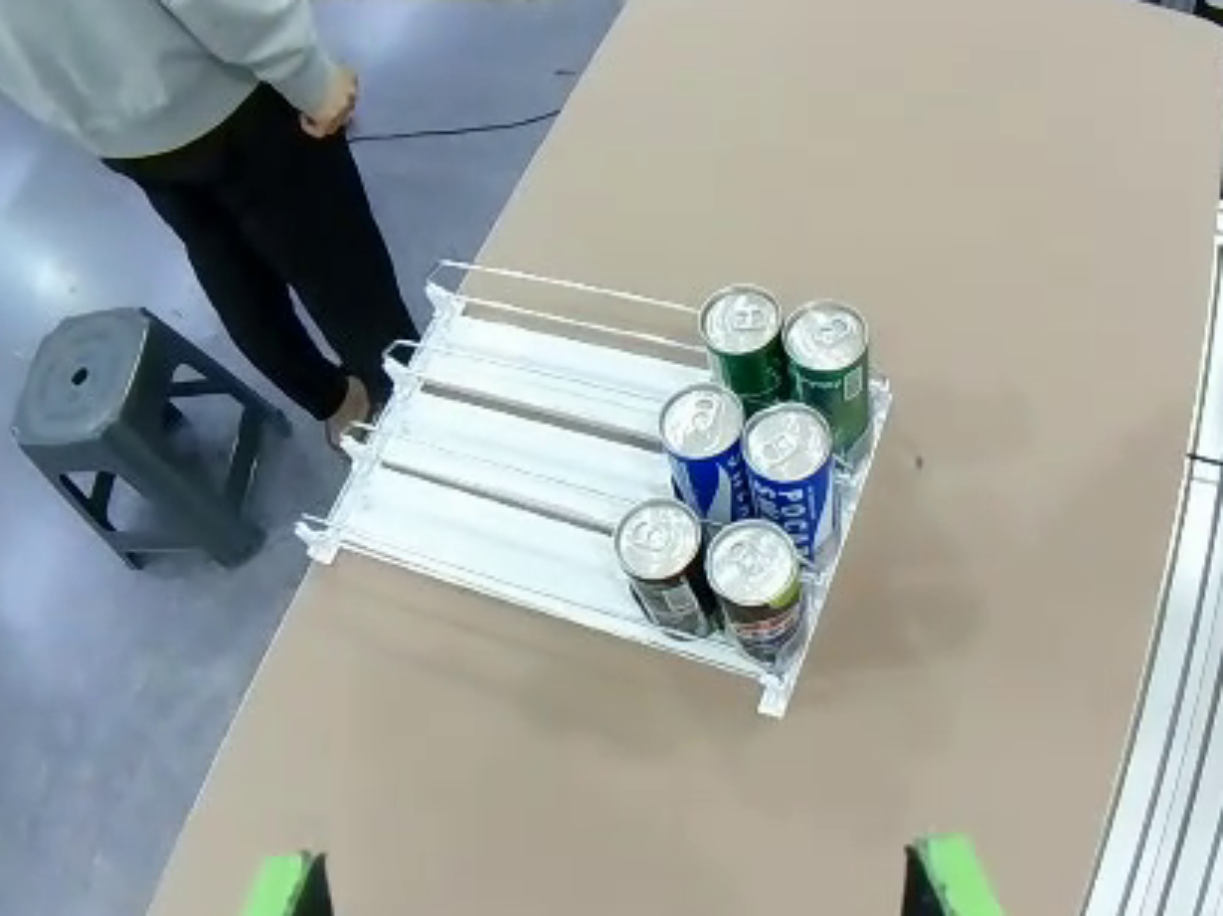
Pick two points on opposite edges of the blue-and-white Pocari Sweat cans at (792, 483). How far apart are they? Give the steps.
Actual span ≈ 4.8 cm
Edges: (749, 487), (832, 480)
Span in the image = √((832 - 749)² + (487 - 480)²) = 83 px
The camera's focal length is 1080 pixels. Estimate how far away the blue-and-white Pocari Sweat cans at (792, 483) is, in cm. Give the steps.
Distance from the camera = focal length × actual span / span in the image = 1080 × 4.8 / 83 = 62.5 cm
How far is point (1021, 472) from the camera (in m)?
0.717
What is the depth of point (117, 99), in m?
1.034
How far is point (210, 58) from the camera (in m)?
1.041
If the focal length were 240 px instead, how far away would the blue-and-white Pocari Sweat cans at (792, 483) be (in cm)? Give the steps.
Distance from the camera = focal length × actual span / span in the image = 240 × 4.8 / 83 = 13.9 cm
